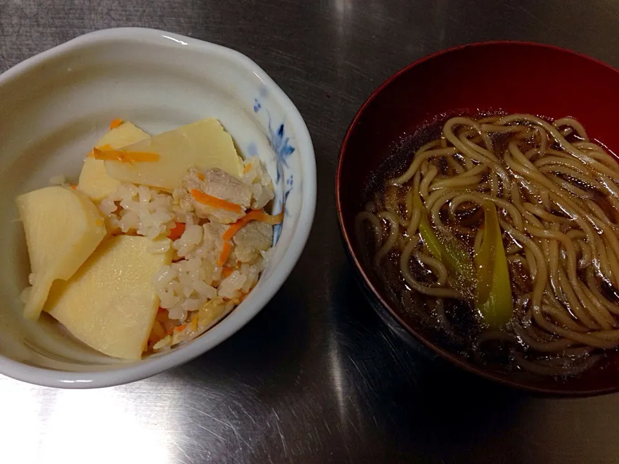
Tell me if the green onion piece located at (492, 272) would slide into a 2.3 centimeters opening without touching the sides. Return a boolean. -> true
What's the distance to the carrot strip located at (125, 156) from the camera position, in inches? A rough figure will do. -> 8 inches
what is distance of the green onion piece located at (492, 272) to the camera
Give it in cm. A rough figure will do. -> 21 centimeters
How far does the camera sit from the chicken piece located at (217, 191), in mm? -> 194 millimeters
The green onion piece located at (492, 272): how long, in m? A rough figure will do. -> 0.05 meters
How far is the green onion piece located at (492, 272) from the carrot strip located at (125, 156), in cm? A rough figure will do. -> 14 centimeters
